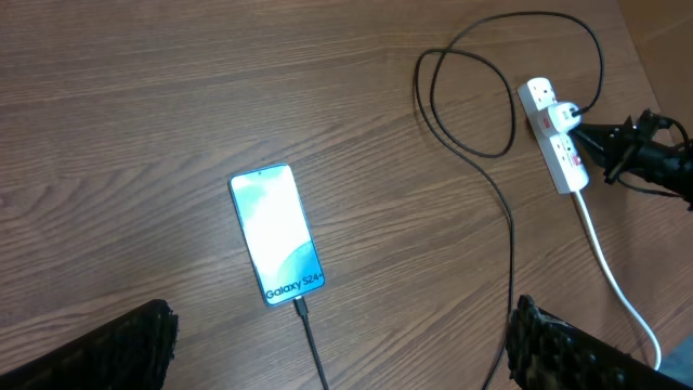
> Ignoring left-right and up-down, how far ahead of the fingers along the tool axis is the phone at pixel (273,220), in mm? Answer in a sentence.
Looking down the gripper's axis, the fingertips are behind the phone at pixel (273,220) by 293 millimetres.
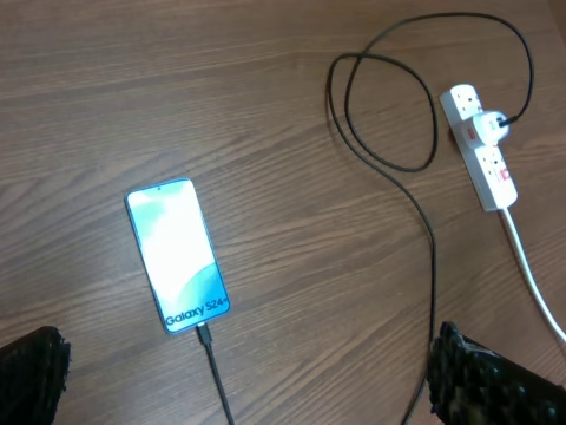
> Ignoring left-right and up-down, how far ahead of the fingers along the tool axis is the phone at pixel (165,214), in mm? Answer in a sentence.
Looking down the gripper's axis, the fingertips are behind the phone at pixel (165,214) by 306 millimetres.
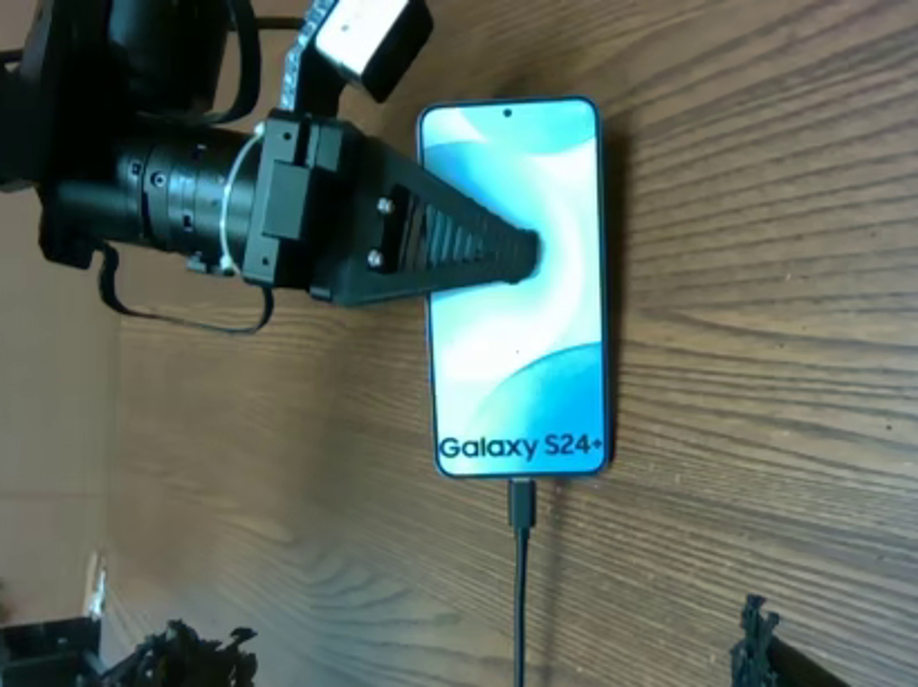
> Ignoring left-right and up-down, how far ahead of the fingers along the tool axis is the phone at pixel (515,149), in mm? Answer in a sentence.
Looking down the gripper's axis, the fingertips are behind the phone at pixel (515,149) by 240 millimetres.
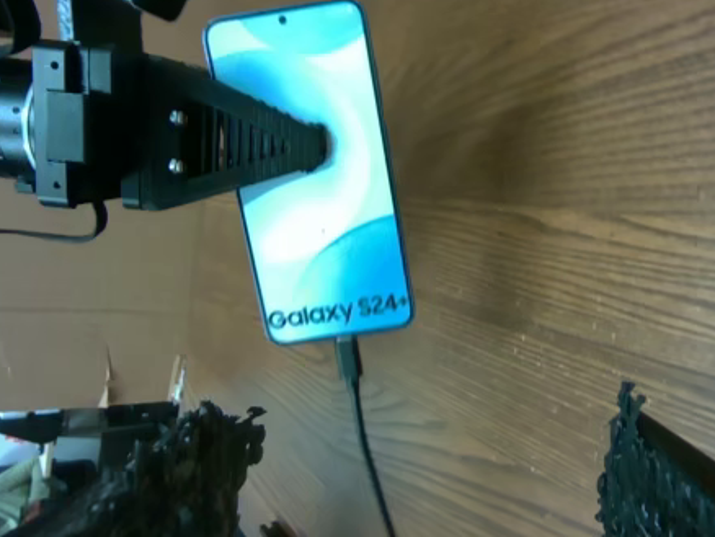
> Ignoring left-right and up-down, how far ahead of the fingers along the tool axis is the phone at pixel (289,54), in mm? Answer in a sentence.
Looking down the gripper's axis, the fingertips are behind the phone at pixel (289,54) by 179 millimetres.
